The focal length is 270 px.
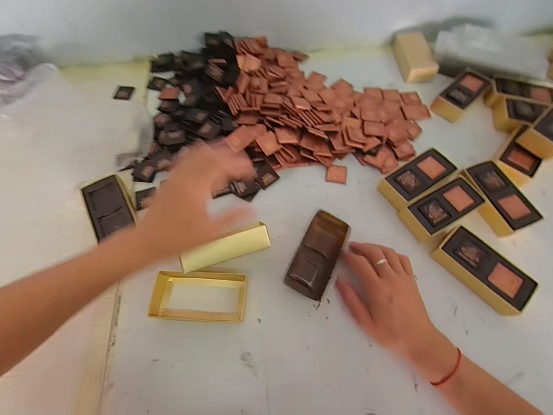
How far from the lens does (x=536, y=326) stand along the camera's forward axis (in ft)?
1.106

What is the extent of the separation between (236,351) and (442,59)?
2.214 feet

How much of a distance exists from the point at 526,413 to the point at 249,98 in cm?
54.4

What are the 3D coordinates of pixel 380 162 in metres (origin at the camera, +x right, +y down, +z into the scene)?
(0.177, -0.076, 0.461)

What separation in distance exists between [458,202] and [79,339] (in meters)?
0.549

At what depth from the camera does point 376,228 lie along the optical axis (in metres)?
0.408

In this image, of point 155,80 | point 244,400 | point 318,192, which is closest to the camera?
point 244,400

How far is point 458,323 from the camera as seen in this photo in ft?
1.156

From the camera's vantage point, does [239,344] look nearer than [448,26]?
Yes

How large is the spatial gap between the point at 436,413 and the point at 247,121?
0.472 meters

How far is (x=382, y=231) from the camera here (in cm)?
40.6

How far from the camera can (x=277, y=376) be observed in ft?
1.071

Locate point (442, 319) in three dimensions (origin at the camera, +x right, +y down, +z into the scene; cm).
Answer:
(22.2, 14.9, 36.2)

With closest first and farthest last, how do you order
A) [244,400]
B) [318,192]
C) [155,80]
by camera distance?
[244,400] < [318,192] < [155,80]

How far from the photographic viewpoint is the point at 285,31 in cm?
59.6

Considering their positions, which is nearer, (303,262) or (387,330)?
(387,330)

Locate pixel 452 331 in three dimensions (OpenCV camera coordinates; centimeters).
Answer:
(23.0, 16.2, 35.4)

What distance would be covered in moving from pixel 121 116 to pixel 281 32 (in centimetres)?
38.2

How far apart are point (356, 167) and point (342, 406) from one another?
33.6cm

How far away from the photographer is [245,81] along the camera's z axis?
1.616ft

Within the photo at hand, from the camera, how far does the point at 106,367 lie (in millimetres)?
329

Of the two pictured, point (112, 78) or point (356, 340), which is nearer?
point (356, 340)

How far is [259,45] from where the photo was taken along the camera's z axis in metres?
0.571
